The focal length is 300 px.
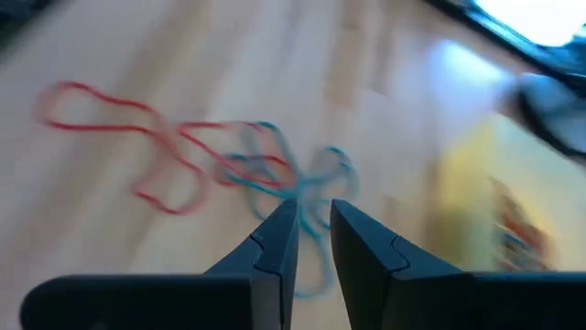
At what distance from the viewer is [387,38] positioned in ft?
1.351

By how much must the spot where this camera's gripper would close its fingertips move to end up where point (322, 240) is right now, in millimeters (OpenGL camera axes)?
(15, -43, -128)

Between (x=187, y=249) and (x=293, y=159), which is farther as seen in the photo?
(x=293, y=159)

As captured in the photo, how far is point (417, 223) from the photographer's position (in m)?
0.283

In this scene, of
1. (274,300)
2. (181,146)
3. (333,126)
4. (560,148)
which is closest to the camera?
(274,300)

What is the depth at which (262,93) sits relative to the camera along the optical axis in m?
0.281

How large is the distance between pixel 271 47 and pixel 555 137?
43.1 cm

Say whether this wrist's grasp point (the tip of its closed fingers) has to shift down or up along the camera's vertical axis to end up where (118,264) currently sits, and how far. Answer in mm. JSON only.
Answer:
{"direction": "down", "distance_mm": 42}

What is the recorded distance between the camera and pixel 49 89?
0.681 feet

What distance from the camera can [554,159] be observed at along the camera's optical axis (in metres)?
0.316

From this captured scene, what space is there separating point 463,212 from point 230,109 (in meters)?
0.225

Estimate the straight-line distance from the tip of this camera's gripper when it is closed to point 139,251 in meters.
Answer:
0.135

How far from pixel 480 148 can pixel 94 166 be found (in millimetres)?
329

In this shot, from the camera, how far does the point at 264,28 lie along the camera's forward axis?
1.055 ft

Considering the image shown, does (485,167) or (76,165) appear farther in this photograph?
(485,167)

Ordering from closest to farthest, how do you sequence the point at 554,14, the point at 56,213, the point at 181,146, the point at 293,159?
1. the point at 56,213
2. the point at 181,146
3. the point at 293,159
4. the point at 554,14

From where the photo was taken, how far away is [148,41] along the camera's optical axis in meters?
0.257

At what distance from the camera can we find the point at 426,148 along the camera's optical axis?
337 mm

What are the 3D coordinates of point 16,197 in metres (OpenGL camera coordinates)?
(-0.161, -0.020, -0.174)

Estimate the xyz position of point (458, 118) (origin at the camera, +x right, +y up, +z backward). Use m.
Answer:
(0.219, 0.058, -0.390)

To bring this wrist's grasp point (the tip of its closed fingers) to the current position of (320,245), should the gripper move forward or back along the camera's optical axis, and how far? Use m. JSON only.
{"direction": "forward", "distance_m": 0.126}

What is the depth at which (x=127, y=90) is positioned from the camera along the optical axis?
0.753 feet

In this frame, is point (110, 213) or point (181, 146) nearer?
point (110, 213)

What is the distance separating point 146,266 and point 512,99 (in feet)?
1.832

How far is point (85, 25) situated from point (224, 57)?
0.113 m

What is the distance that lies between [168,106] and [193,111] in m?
0.020

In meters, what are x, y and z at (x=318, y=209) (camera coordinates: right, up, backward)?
(0.022, -0.038, -0.248)
